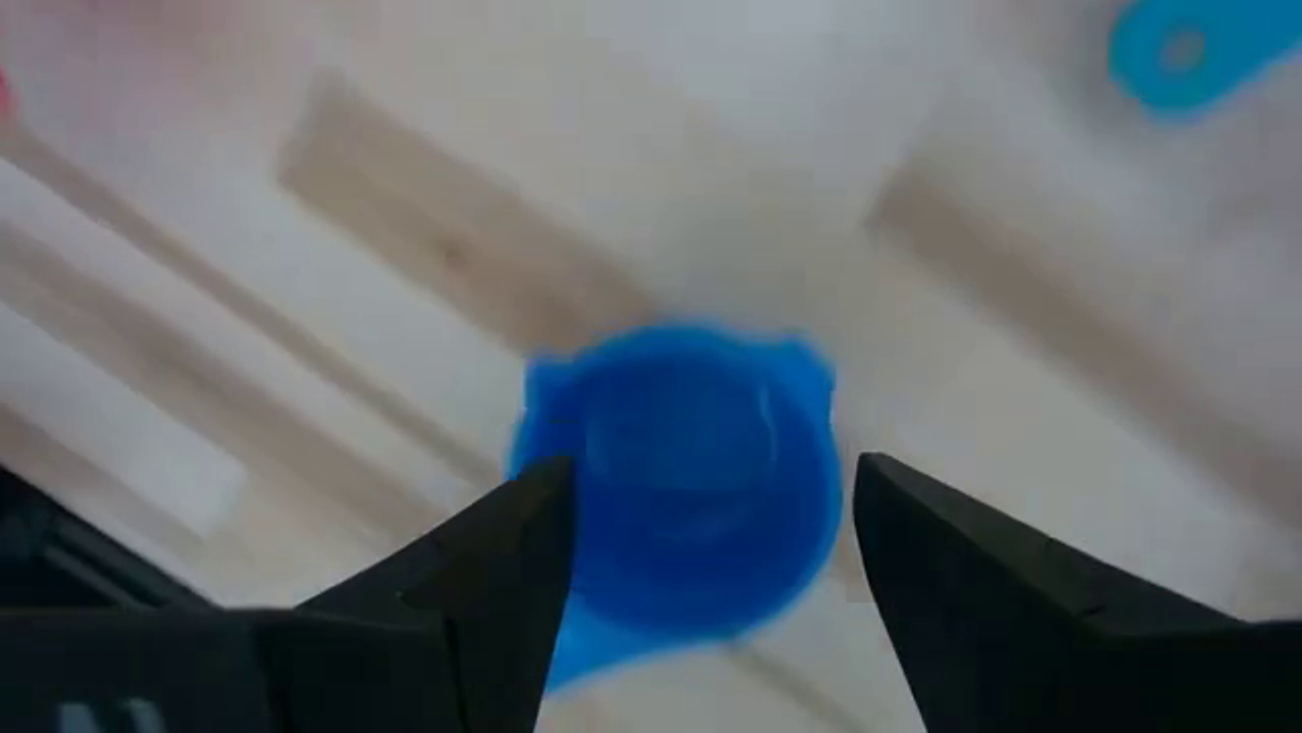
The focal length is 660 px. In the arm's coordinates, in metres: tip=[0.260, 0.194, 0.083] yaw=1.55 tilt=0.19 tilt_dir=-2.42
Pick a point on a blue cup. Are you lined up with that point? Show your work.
Blue cup: pixel (684, 410)
Where the gripper would land: (734, 377)
Gap right in the picture ≈ -0.014 m
Gap up in the picture ≈ -0.009 m
Picture right, in the arm's axes = (cos(yaw), sin(yaw)) = (cos(1.55), sin(1.55)) = (0.021, 1.000)
Picture up, in the arm's axes = (-sin(yaw), cos(yaw)) = (-1.000, 0.021)
Move = gap right × picture right + gap up × picture up = -0.014 × (0.021, 1.000) + (-0.009) × (-1.000, 0.021) = (0.009, -0.014) m
New position = tip + move = (0.260, 0.194) + (0.009, -0.014) = (0.269, 0.180) m
Length of the move = √(0.009² + (-0.014)²) = 0.017 m
Lined up (within 0.02 m)? 0.017 < 0.02, so yes
